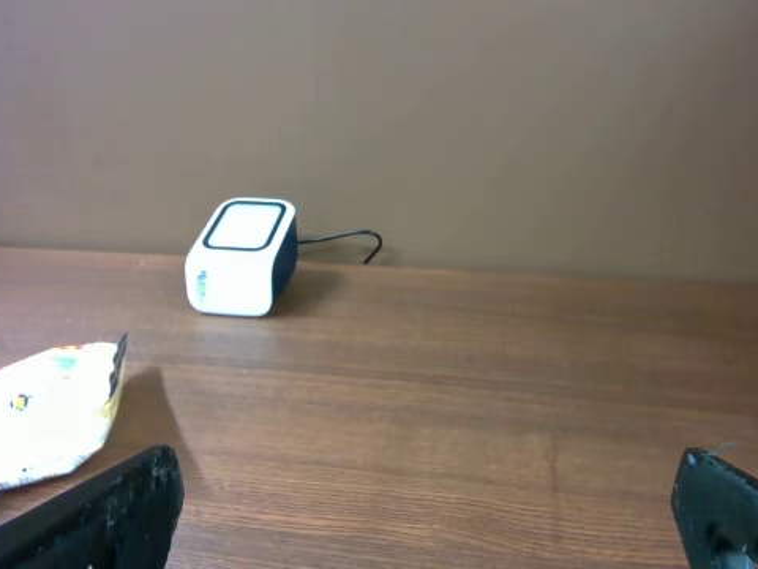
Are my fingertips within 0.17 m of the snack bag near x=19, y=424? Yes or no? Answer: No
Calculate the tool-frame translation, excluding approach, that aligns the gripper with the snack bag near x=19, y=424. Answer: Left by 0.250 m / down by 0.136 m
